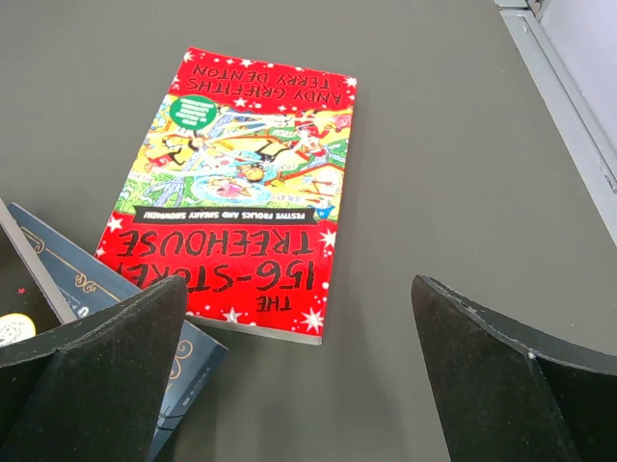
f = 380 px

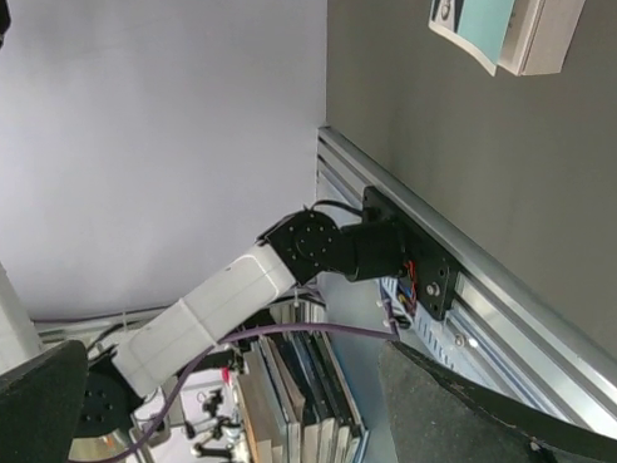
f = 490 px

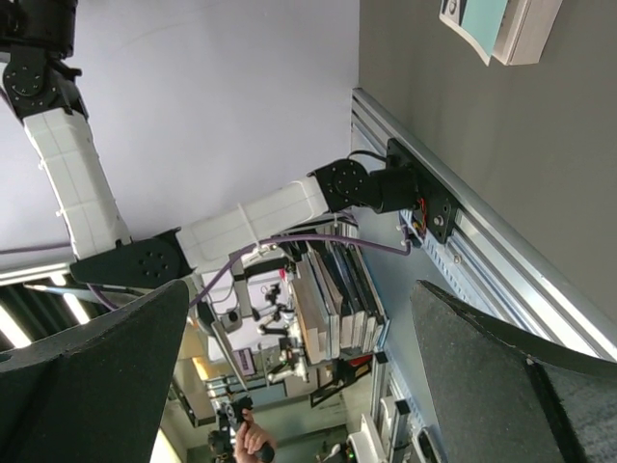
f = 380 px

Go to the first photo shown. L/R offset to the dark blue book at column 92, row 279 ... left by 4.0 inches
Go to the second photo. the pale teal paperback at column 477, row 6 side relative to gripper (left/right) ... right
